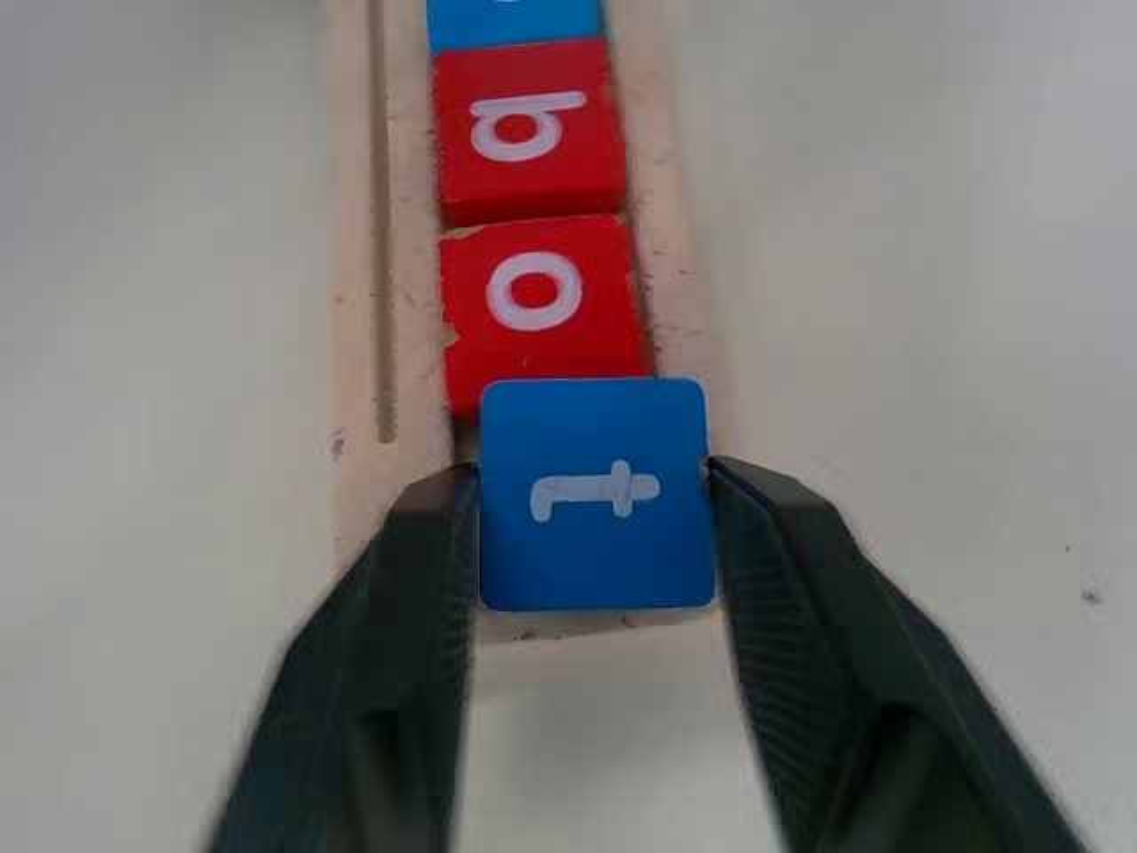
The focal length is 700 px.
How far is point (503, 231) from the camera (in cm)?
11.2
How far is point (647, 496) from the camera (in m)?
0.095
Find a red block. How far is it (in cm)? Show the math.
Pixel: (530, 143)
Edges: (439, 139), (618, 124)
Apparent span = sqrt((618 - 439)^2 + (139 - 124)^2) = 180 px
Actual span ≈ 2.9 cm
Distance = focal length * actual span / apparent span = 700 * 2.9 / 180 = 11.3 cm
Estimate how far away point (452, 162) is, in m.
0.113
